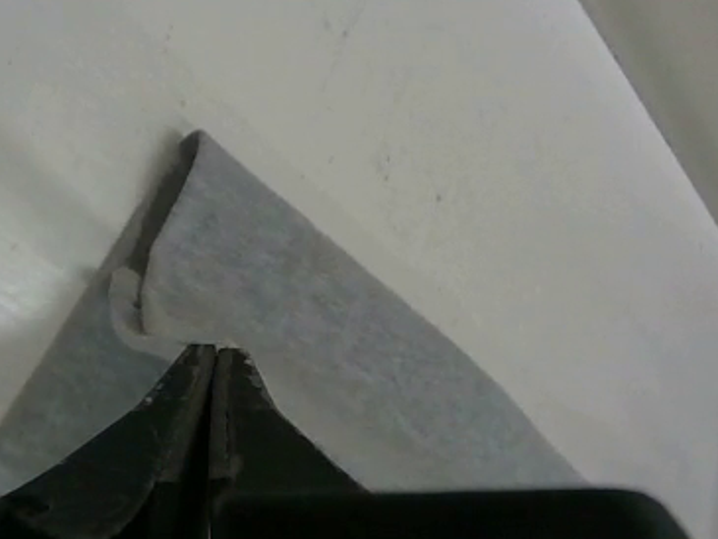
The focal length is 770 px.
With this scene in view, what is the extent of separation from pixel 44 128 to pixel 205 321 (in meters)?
0.085

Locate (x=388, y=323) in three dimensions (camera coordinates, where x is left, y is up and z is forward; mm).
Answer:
(-12, -24, 340)

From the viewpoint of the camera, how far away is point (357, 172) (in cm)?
33.5

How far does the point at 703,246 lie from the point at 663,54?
0.160m

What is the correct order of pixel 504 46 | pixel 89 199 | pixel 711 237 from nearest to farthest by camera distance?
pixel 89 199, pixel 504 46, pixel 711 237

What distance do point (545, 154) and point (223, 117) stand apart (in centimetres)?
23.7

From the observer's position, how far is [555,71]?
0.475 metres

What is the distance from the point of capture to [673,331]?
584 mm

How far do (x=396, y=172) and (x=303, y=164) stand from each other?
5.9 centimetres

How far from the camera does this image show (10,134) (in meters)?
0.218

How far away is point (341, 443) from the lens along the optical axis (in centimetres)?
31.2

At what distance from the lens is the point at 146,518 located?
68 mm

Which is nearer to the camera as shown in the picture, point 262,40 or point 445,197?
point 262,40

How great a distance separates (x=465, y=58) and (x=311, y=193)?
0.456 ft

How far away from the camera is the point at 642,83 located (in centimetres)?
57.1

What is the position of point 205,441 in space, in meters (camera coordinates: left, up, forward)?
(0.020, -0.023, 0.099)

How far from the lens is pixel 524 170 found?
1.442 ft

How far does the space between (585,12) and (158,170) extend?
1.166 ft

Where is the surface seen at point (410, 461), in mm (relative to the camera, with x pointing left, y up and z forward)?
(-22, -84, 343)

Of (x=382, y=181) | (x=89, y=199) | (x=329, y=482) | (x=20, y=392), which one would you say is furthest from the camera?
(x=382, y=181)

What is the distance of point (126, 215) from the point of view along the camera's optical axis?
9.71 inches

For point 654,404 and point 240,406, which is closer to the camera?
point 240,406

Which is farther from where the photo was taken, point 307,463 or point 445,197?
point 445,197
